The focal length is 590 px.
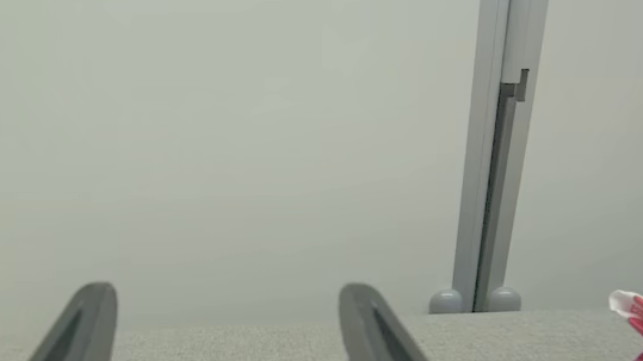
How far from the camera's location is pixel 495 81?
2.199 feet

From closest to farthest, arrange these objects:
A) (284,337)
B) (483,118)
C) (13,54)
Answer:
(284,337)
(13,54)
(483,118)

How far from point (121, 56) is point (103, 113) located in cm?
6.5

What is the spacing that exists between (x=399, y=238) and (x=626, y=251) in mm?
277

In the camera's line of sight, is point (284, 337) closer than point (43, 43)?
Yes

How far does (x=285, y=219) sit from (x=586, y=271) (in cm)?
37.4

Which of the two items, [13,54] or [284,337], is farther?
[13,54]

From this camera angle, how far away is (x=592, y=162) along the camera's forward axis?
70.4 cm

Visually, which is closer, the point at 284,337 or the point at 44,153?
the point at 284,337

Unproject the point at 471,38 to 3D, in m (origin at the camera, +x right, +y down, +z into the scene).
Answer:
(0.154, -0.144, 0.652)

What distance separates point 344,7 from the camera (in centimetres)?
62.9

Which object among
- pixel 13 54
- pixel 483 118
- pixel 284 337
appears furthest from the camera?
pixel 483 118

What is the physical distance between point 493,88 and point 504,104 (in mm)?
26

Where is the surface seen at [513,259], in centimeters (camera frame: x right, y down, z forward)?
(23.1, 9.8, 73.0)

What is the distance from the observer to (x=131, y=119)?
63.5 cm

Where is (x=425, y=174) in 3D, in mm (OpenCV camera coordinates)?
(117, -4, 686)

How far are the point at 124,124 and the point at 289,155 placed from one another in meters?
0.186

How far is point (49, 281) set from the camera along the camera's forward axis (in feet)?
2.208

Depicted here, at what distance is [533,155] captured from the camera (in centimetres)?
69.5

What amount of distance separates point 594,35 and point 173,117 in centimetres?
45.0

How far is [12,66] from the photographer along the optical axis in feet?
1.986

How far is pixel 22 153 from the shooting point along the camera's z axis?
63.0cm

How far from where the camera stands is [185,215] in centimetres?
66.9
